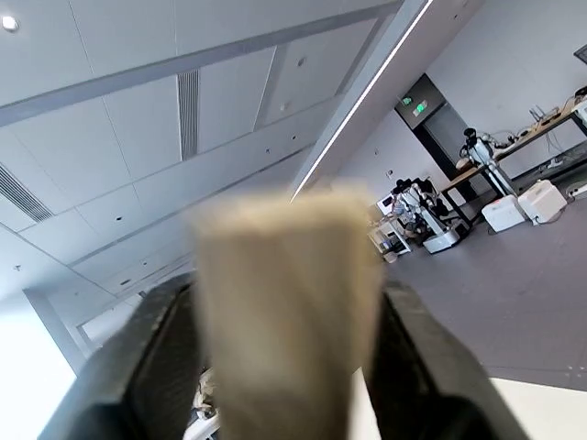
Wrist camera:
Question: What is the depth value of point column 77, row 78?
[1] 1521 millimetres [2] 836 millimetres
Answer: [1] 1521 millimetres

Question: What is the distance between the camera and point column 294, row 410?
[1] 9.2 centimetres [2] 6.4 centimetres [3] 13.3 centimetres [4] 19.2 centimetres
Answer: [2] 6.4 centimetres

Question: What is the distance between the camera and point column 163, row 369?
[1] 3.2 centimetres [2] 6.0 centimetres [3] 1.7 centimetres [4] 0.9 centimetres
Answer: [2] 6.0 centimetres

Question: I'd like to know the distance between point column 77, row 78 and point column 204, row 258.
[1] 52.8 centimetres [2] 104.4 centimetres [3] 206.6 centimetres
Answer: [3] 206.6 centimetres

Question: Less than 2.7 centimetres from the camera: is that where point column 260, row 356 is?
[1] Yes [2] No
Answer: [2] No

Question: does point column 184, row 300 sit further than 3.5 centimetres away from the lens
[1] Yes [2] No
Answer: [1] Yes

